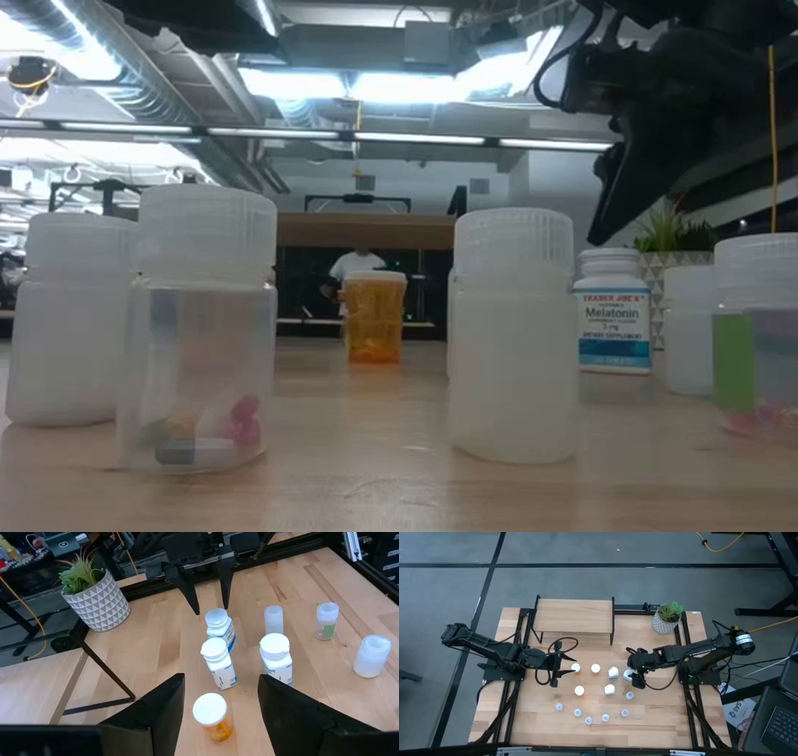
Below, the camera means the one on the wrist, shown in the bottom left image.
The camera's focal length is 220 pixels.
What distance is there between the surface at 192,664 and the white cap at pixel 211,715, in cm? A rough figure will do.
17 centimetres
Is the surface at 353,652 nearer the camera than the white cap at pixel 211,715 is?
no
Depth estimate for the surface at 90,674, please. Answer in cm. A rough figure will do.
51 centimetres
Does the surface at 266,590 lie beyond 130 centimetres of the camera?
no
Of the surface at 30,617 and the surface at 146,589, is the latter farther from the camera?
no
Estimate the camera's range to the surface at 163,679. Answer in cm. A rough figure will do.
43 centimetres
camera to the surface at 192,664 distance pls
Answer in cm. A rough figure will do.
44 centimetres
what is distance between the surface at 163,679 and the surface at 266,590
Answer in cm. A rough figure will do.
33 centimetres
